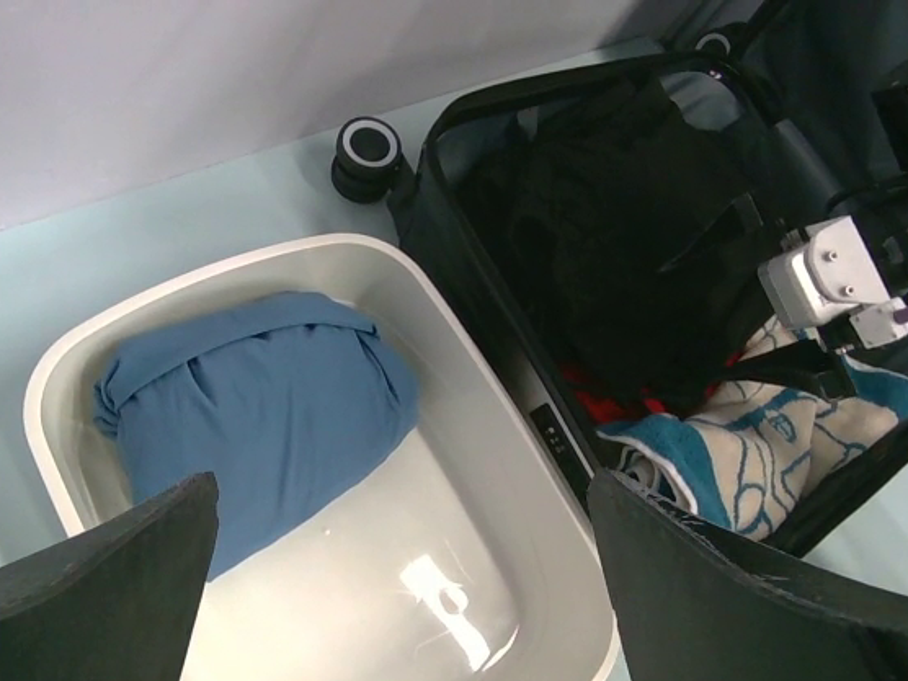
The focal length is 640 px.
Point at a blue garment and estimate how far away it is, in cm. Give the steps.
Location: (278, 392)
Opposite edges: (133, 486), (373, 325)
Size in the image = √((373 - 133)² + (486 - 325)²) = 289 px
Actual size ≈ 18.2 cm
Distance = focal length · actual size / size in the image = 640 · 18.2 / 289 = 40.3 cm
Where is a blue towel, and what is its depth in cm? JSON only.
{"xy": [742, 461], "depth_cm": 45.4}
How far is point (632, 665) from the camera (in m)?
0.122
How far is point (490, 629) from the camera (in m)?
0.470
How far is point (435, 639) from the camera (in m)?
0.453
